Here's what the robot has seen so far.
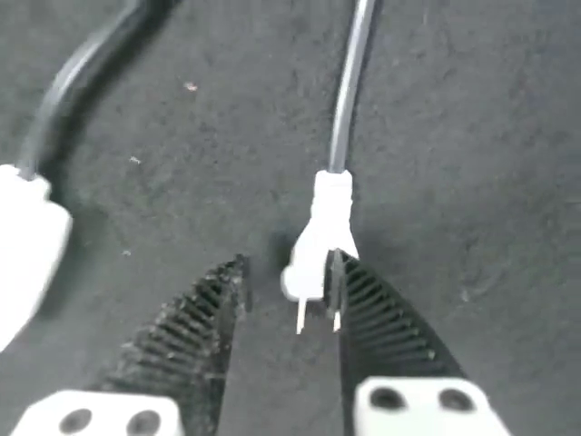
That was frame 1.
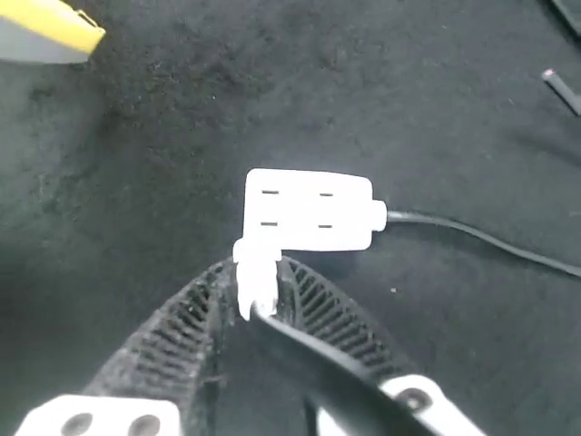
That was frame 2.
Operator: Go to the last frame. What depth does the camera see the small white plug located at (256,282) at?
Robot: It's roughly 0.125 meters from the lens.
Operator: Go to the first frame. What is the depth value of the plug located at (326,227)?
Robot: Roughly 0.128 meters.
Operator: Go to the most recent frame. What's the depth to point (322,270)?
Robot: Somewhere near 0.174 meters.
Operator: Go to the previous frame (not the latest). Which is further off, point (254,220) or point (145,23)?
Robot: The farther one is point (254,220).
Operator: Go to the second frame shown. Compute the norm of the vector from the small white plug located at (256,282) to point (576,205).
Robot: Around 0.154 meters, point to point.
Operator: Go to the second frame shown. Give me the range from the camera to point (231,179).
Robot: Its depth is about 0.172 meters.
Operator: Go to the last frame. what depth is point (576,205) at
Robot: Close to 0.185 meters.
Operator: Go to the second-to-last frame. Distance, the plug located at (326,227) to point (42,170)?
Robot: I'd say 0.087 meters.
